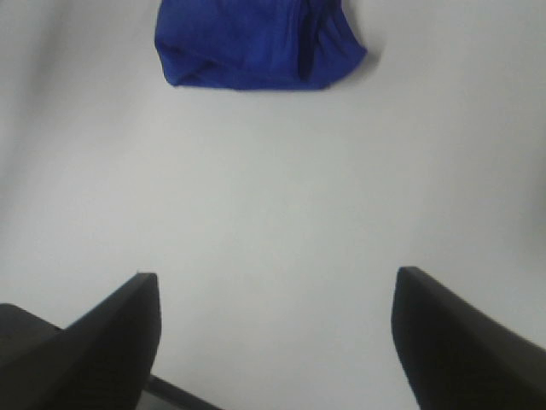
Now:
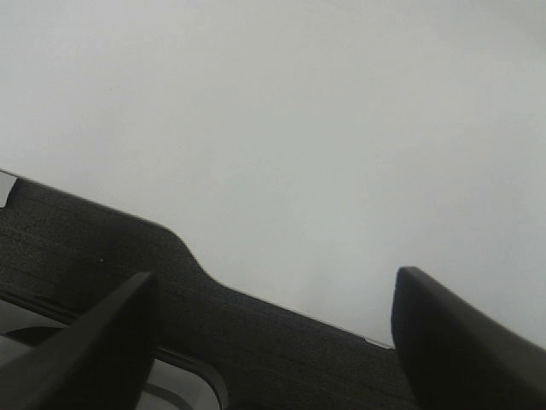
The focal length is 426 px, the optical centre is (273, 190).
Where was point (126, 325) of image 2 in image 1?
on the gripper
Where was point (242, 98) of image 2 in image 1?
[332, 334]
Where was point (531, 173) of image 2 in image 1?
out of view
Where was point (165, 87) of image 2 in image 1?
[268, 319]
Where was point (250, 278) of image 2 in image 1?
out of view
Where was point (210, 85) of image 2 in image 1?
[304, 320]
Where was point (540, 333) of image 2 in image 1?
out of view
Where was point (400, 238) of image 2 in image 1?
out of view
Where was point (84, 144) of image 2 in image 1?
[212, 365]
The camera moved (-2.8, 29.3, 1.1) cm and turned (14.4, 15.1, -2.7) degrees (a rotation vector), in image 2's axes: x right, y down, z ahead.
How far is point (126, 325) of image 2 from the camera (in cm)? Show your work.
Same point in image 1: it moves with the camera, so can't triangulate
Depth ≈ 9.5 cm
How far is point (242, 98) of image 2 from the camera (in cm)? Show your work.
Same point in image 1: (332, 334)
Lens distortion: small
With the camera's turn undone = (332, 334) rotated by (-14.4, -15.1, 2.7) degrees = (208, 468)
Disparity in y = 468 - 98 = 370 px
Pixels from centre = 468 - 190 = 278 px
Depth = (focal length · move down - pixels from centre · move ahead) / disparity = (426 · 29.3 - 278 · 1.1) / 370 = (12481.8 - 305.8) / 370 = 12176 / 370 = 32.9 cm
